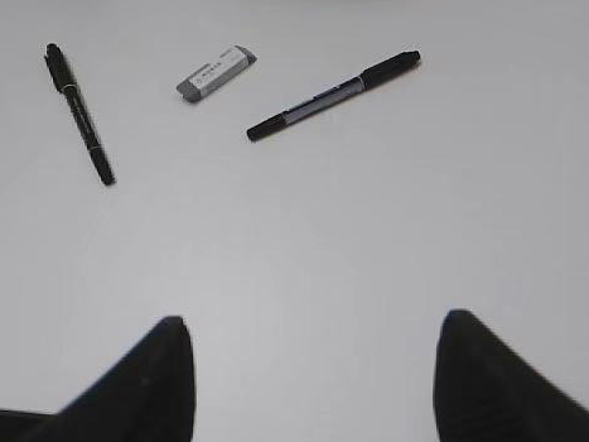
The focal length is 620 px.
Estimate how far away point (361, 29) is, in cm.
47.2
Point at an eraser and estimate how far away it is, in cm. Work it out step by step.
Position in the image: (217, 75)
Edges: (182, 96), (249, 51)
Span in the image = sqrt((249 - 182)^2 + (96 - 51)^2) = 81 px
Real span ≈ 6.0 cm
Depth = focal length * real span / span in the image = 620 * 6.0 / 81 = 45.9 cm
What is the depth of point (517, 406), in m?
0.09
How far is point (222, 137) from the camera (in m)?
0.43
